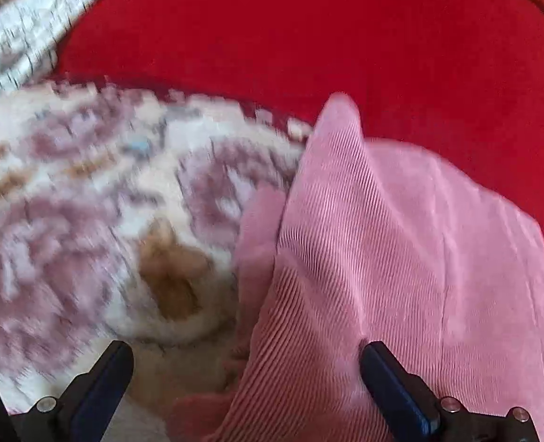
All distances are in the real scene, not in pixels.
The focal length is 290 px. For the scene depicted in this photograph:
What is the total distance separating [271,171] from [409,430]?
8.05 inches

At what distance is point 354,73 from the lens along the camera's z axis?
0.354 meters

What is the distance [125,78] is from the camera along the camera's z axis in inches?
13.94

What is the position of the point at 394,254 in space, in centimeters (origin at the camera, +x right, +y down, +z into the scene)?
(6.4, 1.6, 14.1)

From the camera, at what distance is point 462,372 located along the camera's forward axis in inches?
4.09

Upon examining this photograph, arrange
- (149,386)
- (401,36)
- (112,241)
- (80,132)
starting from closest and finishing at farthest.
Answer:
(149,386), (112,241), (80,132), (401,36)

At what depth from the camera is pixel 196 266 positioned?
15.7cm

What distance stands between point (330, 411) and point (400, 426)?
2.6 cm

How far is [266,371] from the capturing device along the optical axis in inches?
3.42

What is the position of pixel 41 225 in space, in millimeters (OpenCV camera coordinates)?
(-149, -3, 145)

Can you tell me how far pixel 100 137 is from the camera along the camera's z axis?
22.9 centimetres

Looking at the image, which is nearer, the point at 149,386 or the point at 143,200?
the point at 149,386

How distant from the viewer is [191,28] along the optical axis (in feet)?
1.182

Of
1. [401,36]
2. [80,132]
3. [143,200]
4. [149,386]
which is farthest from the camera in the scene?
[401,36]

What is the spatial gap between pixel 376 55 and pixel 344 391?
415mm

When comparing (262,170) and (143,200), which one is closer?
(143,200)

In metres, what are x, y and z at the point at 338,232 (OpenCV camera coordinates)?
(0.031, 0.005, 0.136)

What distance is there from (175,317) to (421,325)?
0.121 metres

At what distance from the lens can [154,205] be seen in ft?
0.566

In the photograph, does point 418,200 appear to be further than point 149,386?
Yes

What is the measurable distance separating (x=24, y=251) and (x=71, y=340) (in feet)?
0.240

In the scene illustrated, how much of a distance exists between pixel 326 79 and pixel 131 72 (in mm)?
289

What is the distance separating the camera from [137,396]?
102 millimetres
